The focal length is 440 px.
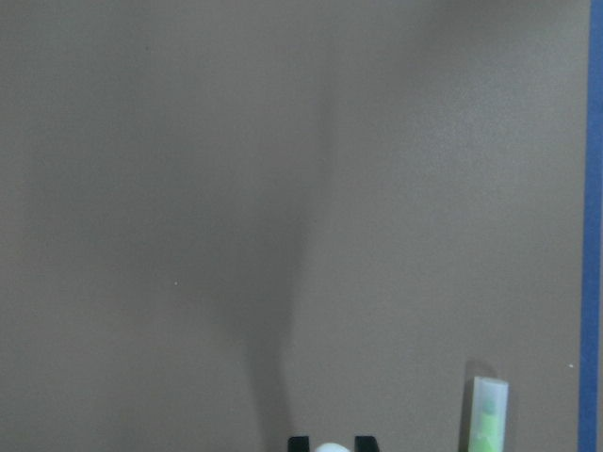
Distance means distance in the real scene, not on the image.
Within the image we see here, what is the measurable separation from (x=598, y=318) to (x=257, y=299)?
176mm

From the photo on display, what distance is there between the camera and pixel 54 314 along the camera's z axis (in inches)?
8.19

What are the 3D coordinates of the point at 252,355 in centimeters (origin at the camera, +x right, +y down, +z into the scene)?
(-2.4, 6.2, 21.2)

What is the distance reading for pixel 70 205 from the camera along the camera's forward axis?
8.40 inches

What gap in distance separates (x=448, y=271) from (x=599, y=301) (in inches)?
3.20

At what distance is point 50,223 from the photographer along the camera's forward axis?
0.21 m

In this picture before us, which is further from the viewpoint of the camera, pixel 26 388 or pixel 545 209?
pixel 545 209

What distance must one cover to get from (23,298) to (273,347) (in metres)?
0.12

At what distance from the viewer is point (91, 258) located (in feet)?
0.69

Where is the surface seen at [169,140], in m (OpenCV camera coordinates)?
(-0.066, -0.044, 0.219)

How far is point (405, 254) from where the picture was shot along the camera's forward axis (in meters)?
0.22

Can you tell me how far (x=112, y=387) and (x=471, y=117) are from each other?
0.23 meters

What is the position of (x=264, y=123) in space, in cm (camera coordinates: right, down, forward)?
(-1.9, -5.3, 22.3)

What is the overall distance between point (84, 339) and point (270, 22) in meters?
0.18

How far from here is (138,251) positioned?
214 millimetres

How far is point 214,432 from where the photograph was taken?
20.8cm

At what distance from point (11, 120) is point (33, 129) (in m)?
0.01

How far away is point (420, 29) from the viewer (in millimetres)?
232

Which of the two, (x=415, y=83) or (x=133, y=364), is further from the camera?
(x=415, y=83)

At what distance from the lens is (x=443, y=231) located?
0.734ft
